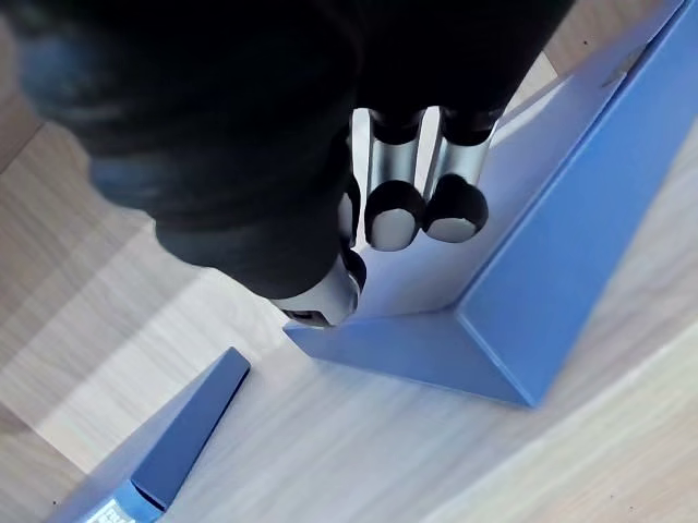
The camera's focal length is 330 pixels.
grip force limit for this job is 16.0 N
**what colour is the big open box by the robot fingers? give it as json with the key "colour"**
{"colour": "blue"}

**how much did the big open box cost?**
i can't tell the price of the box from a photo.

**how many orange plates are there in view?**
there are no orange plates in view.

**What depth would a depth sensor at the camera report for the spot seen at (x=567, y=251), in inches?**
4.6 inches

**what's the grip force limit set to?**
16.0 N

